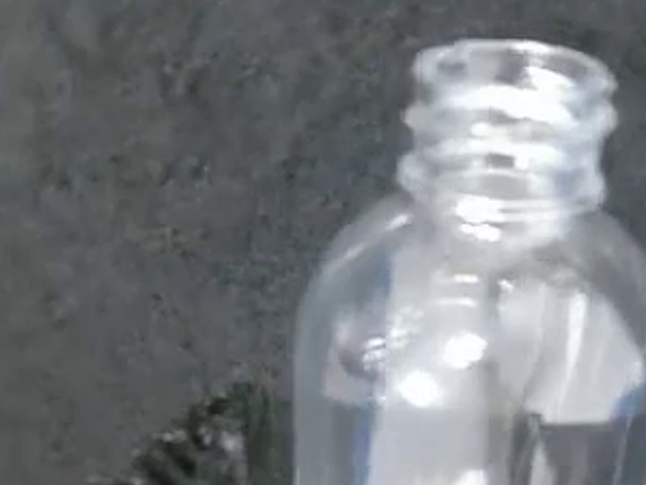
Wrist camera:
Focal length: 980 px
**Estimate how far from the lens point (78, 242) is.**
13.3 centimeters

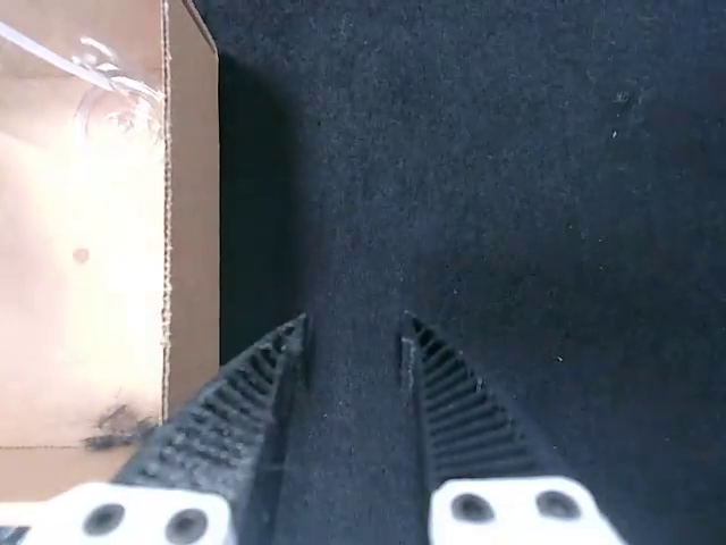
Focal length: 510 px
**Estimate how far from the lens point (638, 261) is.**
17.6 centimeters

